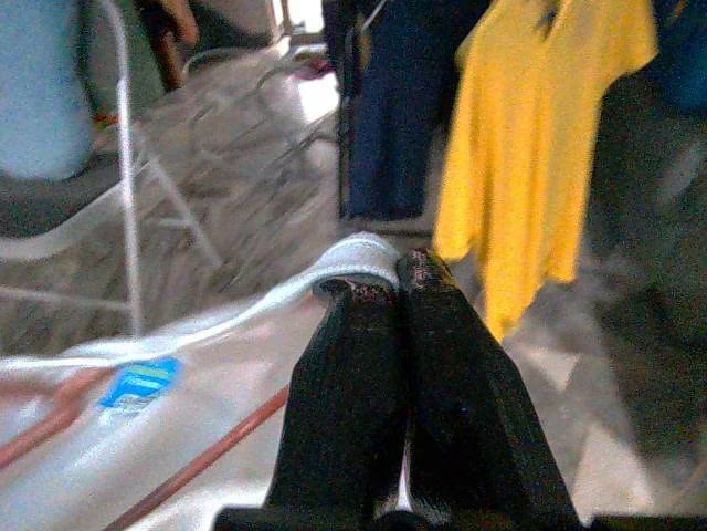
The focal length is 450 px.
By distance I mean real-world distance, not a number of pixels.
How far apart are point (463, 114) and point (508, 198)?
0.157m

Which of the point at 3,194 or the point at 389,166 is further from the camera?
the point at 3,194

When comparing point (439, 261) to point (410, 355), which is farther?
point (439, 261)

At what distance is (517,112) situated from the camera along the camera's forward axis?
0.585 m

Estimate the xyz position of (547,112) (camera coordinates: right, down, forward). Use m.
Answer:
(0.261, -0.204, 0.611)

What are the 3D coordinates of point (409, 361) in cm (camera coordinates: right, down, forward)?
(0.8, 1.5, 6.7)

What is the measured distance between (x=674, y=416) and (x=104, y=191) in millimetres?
1162

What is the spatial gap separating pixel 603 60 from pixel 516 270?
1.111 feet

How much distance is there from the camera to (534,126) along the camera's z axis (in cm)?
60.9

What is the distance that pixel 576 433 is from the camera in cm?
83.2

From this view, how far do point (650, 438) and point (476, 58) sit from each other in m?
0.743

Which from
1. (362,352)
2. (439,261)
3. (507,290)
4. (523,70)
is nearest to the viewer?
(362,352)

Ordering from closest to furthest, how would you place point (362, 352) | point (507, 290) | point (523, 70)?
point (362, 352), point (523, 70), point (507, 290)

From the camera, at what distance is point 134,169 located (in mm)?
903

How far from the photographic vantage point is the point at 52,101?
840mm

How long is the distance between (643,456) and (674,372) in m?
0.202

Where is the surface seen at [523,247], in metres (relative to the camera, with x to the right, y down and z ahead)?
(0.261, -0.023, 0.702)

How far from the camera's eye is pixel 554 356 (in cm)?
94.5

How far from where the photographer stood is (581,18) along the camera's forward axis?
596 mm

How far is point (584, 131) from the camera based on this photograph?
70.3 cm

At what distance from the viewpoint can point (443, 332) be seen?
0.224 ft

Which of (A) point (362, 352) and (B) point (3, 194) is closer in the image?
(A) point (362, 352)

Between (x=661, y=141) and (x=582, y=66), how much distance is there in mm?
377
